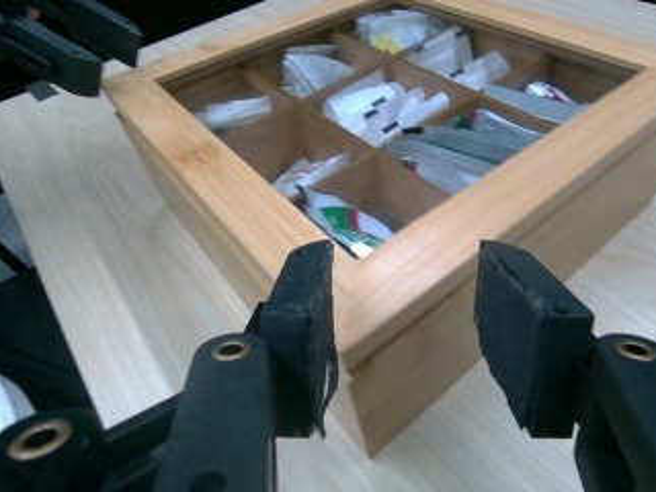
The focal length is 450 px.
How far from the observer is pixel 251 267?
0.553 ft

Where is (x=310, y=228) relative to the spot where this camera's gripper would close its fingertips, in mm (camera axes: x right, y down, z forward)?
(-24, -12, 41)

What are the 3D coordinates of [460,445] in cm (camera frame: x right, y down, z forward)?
(5.6, 8.5, 18.5)

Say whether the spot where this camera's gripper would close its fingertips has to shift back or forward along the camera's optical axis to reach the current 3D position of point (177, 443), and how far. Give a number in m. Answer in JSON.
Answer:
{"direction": "back", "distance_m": 0.059}

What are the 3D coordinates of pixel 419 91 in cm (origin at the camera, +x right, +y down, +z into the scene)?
(5.4, -9.1, 25.7)

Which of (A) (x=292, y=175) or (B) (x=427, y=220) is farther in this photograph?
(A) (x=292, y=175)

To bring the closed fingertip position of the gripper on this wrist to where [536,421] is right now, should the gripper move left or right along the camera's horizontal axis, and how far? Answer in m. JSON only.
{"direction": "right", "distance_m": 0.016}

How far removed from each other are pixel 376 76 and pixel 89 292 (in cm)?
21.7

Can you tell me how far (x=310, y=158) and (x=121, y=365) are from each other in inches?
5.98

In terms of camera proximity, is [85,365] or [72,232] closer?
[85,365]

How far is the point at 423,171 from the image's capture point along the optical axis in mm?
203

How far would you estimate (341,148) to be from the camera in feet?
0.757

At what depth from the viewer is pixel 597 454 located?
6.4 cm

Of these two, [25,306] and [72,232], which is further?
[25,306]

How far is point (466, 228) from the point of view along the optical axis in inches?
5.74

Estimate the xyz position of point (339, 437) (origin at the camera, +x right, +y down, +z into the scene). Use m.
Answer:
(0.005, 0.085, 0.197)

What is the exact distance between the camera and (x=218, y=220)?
17.0 cm

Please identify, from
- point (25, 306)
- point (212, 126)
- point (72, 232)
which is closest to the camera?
point (212, 126)

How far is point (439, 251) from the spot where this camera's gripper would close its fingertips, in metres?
0.035

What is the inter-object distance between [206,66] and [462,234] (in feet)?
0.654

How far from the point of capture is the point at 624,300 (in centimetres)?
21.6

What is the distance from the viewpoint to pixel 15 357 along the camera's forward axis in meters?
0.315

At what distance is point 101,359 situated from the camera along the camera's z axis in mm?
247

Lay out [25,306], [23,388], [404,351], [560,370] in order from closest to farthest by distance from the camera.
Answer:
[560,370] < [404,351] < [23,388] < [25,306]

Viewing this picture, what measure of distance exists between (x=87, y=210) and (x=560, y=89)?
331 mm

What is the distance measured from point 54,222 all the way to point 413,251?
0.964 ft

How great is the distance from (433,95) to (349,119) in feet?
0.167
